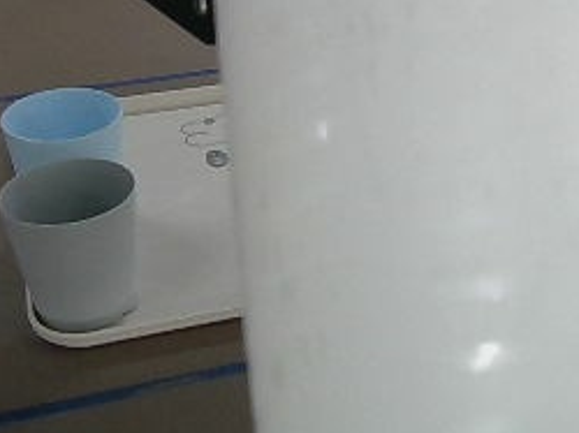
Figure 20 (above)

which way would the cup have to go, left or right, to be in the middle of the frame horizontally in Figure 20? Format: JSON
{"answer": "right"}
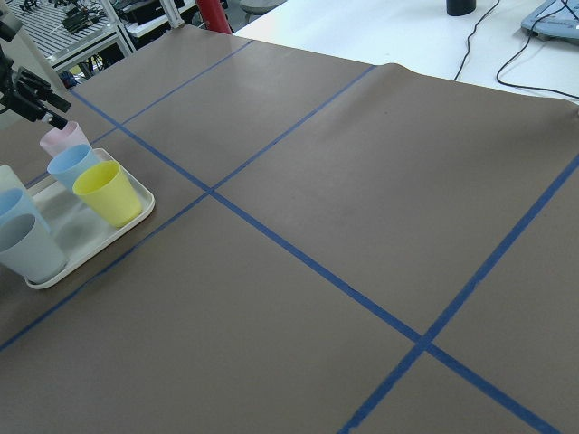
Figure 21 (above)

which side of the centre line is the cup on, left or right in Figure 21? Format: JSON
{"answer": "left"}
